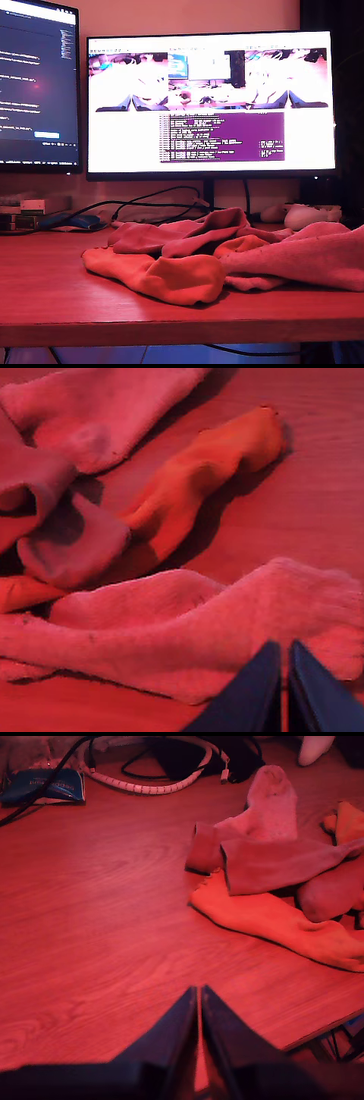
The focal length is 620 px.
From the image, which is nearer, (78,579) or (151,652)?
(151,652)

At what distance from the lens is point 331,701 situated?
100 millimetres

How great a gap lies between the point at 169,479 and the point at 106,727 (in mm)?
140

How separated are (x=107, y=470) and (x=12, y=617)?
0.150m

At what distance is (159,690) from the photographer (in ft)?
1.025

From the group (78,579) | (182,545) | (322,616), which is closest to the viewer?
(322,616)

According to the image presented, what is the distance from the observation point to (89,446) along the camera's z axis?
1.497 ft

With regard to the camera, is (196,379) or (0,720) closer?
(0,720)

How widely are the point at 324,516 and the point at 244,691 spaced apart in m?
0.280

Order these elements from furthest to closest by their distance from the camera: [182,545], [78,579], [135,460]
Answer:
[135,460] > [182,545] > [78,579]

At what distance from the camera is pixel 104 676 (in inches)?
12.50

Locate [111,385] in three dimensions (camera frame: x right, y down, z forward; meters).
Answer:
(-0.053, -0.126, 0.483)

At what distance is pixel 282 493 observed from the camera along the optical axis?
392 mm

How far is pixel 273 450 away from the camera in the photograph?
40.4cm

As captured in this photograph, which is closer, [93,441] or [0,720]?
[0,720]

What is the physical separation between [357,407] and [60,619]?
248 mm

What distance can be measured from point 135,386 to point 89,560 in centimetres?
18.6

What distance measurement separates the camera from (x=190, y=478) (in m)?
0.366

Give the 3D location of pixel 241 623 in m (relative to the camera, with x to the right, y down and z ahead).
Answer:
(0.026, 0.032, 0.273)

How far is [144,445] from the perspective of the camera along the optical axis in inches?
17.95

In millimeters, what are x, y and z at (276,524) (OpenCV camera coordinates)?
(58, -16, 377)

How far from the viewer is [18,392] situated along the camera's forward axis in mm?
479

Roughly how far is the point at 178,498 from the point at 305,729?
0.274 metres
